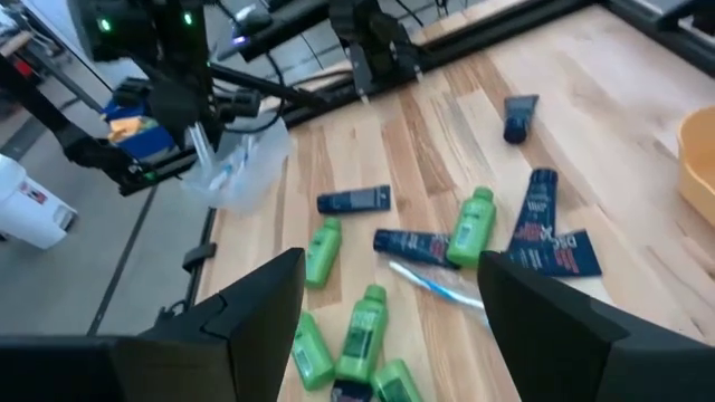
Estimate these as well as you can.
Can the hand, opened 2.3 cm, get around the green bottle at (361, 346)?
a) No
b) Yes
a
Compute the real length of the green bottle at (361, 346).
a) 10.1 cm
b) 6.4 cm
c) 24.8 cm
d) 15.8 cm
a
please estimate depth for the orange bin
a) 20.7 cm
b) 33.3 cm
b
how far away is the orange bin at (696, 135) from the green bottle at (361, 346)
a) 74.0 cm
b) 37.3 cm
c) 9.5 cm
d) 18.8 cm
b
